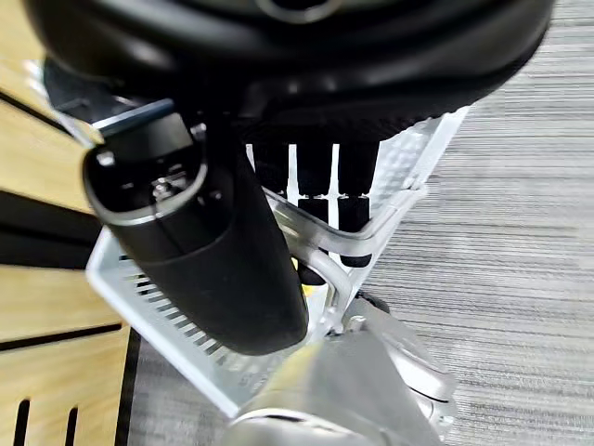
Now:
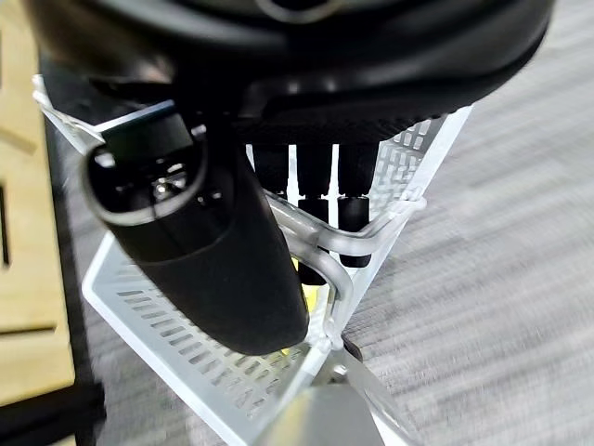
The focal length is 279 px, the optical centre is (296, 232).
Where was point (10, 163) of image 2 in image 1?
hidden
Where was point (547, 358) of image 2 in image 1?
out of view
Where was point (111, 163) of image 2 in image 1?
on the gripper
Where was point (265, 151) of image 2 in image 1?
on the gripper
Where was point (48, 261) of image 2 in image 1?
hidden
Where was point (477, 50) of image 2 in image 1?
on the gripper
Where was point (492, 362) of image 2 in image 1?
[553, 397]
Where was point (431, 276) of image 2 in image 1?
[526, 291]
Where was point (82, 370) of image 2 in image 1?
hidden
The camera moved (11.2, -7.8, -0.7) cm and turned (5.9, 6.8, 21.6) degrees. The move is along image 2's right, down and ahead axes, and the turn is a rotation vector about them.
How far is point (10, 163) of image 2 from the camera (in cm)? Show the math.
Match in image 1: hidden, so can't triangulate
Depth by eye ≈ 62.4 cm
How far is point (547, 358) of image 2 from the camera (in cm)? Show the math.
Match in image 1: out of view, so can't triangulate
Depth by eye ≈ 50.2 cm
